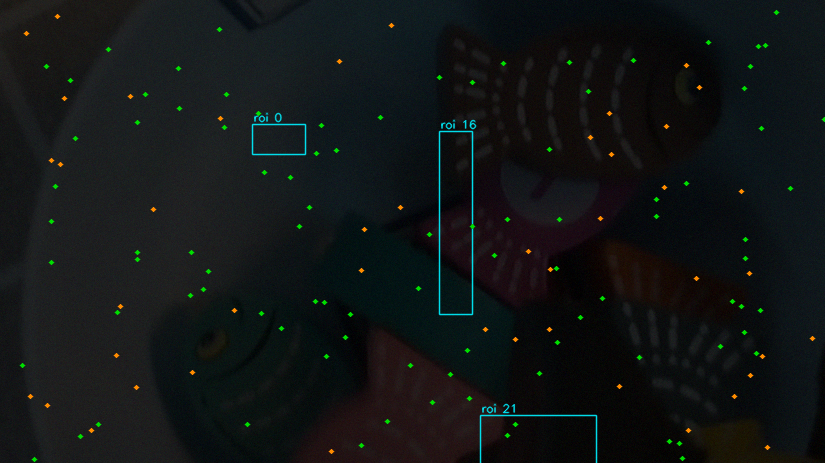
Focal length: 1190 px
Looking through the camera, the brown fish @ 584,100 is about 17.1 centimeters away.
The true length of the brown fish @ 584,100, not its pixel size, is 4.0 centimeters.
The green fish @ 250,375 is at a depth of 17.9 centimeters.
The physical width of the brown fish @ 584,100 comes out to 2.2 centimeters.
